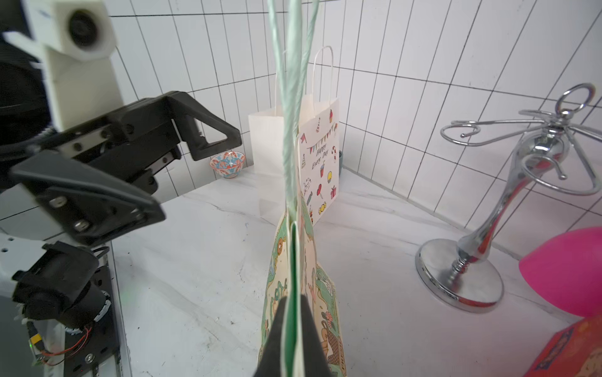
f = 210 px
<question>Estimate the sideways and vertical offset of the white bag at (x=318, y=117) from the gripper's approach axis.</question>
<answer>right by 4.2 cm; up by 2.8 cm</answer>
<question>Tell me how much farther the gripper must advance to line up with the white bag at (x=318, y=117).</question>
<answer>approximately 31.6 cm</answer>
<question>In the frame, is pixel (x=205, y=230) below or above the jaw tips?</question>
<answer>above</answer>
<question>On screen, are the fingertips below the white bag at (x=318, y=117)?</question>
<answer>yes</answer>
